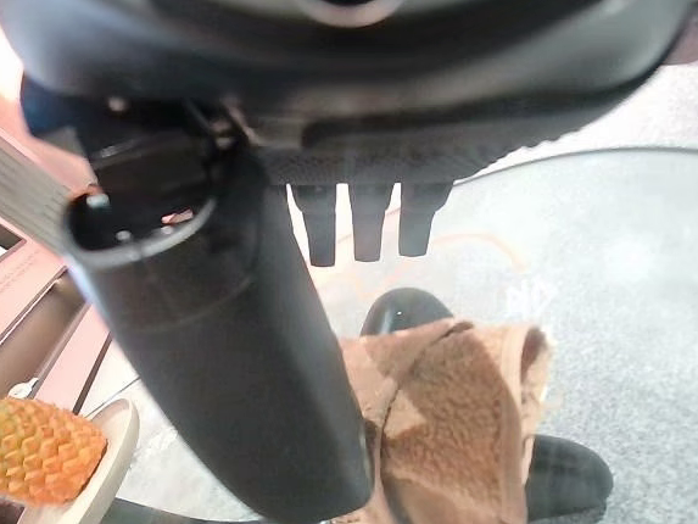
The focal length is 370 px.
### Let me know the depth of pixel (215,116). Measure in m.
About 0.056 m from the camera.

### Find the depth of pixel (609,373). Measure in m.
It's 0.477 m away.

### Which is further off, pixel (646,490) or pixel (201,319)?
Farther: pixel (646,490)

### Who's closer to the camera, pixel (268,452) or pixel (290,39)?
Looks like pixel (290,39).

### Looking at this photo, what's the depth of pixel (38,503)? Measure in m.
0.327 m, roughly.

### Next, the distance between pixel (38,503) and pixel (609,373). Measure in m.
Close to 0.659 m.

